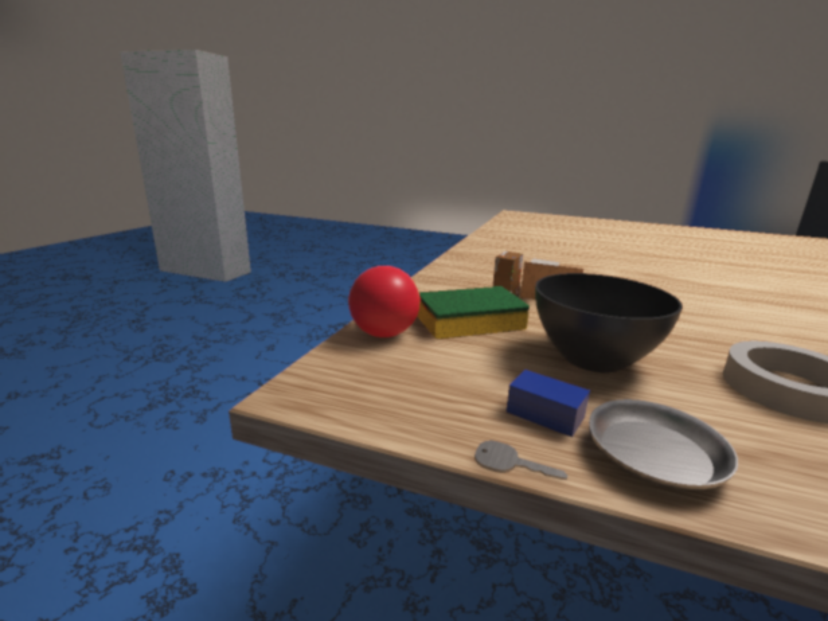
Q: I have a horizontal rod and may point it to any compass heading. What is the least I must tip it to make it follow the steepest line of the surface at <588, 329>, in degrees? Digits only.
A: 76
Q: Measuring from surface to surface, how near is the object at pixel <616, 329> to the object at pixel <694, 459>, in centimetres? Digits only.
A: 4.8
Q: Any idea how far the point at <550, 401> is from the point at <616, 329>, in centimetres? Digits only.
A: 9.1
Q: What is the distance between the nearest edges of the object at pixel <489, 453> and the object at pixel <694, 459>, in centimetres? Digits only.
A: 2.9
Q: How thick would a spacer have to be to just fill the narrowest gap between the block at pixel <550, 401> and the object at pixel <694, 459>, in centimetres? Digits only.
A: 0.7
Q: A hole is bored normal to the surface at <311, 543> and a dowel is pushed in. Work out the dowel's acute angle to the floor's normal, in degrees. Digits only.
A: 0
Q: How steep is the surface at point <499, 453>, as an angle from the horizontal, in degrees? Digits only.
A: 0
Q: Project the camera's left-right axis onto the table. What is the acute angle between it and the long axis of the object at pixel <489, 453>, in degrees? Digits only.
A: 26
